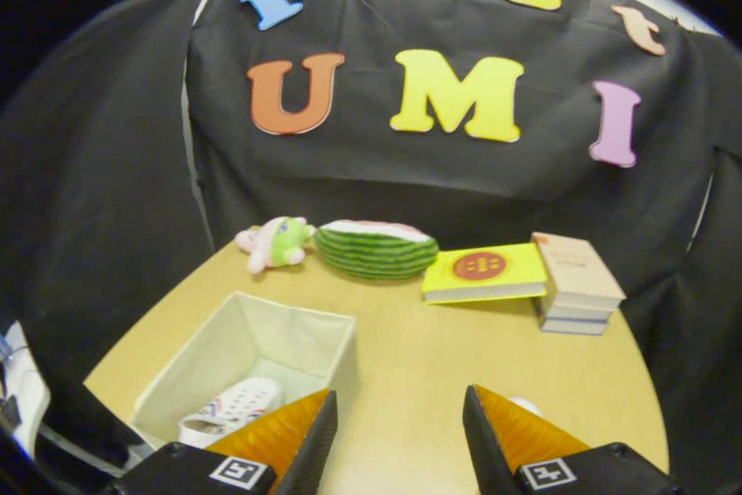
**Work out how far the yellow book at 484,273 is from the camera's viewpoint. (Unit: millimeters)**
633 millimeters.

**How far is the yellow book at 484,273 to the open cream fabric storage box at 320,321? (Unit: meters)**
0.397 meters.

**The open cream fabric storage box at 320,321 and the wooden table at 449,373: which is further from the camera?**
The wooden table.

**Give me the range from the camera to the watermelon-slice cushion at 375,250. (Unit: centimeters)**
63.6 centimeters.

